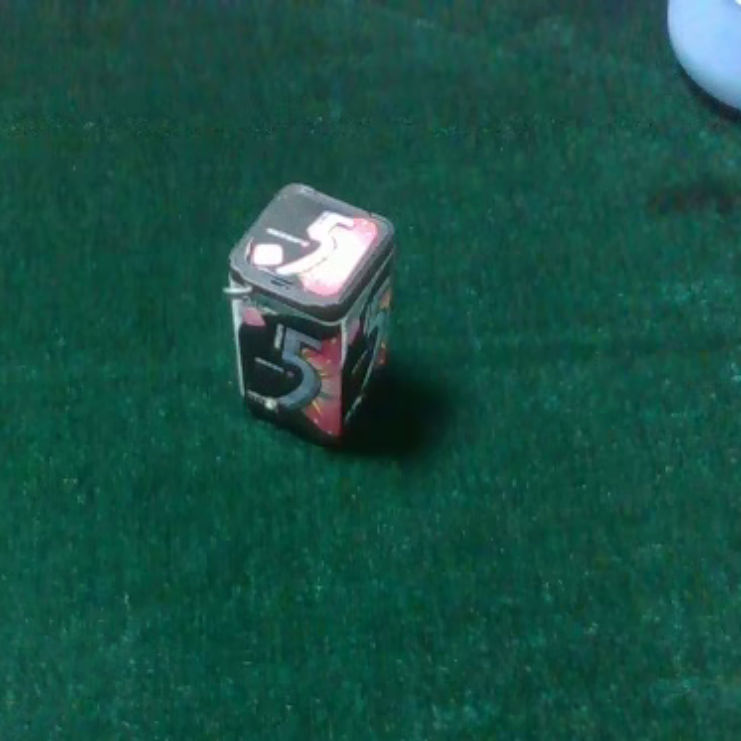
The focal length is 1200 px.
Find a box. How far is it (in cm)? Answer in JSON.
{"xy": [310, 269], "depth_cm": 37.6}
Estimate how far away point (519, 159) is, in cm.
50.7
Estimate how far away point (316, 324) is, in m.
0.378
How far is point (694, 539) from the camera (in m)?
0.406
